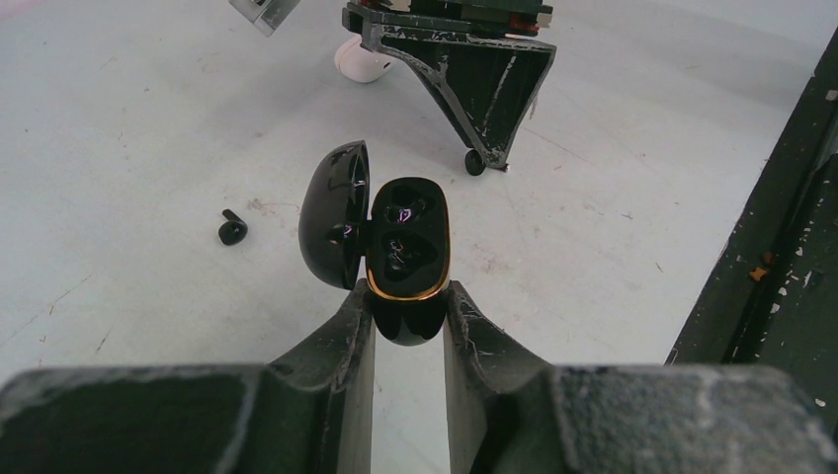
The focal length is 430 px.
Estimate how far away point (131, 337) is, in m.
0.250
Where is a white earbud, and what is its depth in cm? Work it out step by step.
Position in the image: (362, 64)
Opposite edges: (340, 48), (381, 75)
Size in the image = √((381 - 340)² + (75 - 48)²) = 49 px
Real size ≈ 4.2 cm
Distance from the camera = focal length · real size / size in the image = 430 · 4.2 / 49 = 36.9 cm
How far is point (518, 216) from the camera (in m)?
0.281
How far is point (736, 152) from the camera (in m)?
0.302
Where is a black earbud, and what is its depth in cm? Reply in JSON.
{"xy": [234, 227], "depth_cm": 28.0}
